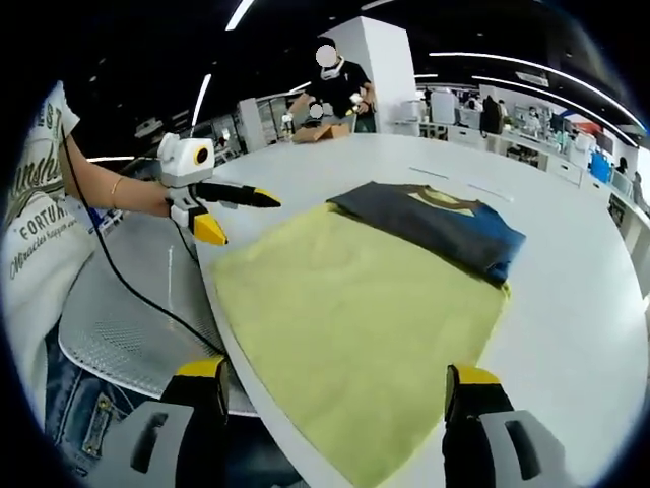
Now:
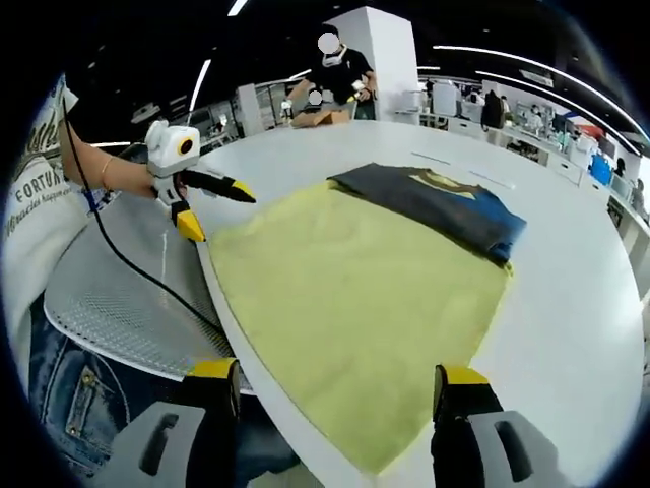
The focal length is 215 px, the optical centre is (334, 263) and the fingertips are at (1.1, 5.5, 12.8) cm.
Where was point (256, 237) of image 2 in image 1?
[258, 262]
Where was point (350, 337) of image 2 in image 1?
[348, 361]
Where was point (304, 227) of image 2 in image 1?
[304, 251]
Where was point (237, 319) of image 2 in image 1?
[240, 345]
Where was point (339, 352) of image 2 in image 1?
[337, 375]
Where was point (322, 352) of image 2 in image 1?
[320, 377]
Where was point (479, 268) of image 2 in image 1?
[476, 291]
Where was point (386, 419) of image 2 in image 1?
[381, 441]
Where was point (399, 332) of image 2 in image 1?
[395, 357]
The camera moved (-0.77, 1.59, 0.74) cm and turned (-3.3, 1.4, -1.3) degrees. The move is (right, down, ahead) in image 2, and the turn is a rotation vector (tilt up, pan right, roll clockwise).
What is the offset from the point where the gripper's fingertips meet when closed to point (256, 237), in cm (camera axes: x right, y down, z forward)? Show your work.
Match in image 1: (258, 262)
Lens distortion: too large to triangulate
Estimated depth ≈ 28.9 cm
Right of the camera ≈ -11.0 cm
Down from the camera ≈ -3.7 cm
From the fingertips = (right, down, depth) − fingertips = (-11.0, -3.7, 28.9) − (1.1, 5.5, 12.8) = (-12.1, -9.2, 16.1) cm
Would the fingertips close on that exact spot? no
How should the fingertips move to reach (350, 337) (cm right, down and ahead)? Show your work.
Match in image 1: (348, 361)
Lens distortion: too large to triangulate
Estimated depth ≈ 16.6 cm
Right of the camera ≈ 1.3 cm
Down from the camera ≈ 5.9 cm
From the fingertips = (right, down, depth) − fingertips = (1.3, 5.9, 16.6) − (1.1, 5.5, 12.8) = (0.2, 0.4, 3.8) cm
Would the fingertips close on that exact spot? no
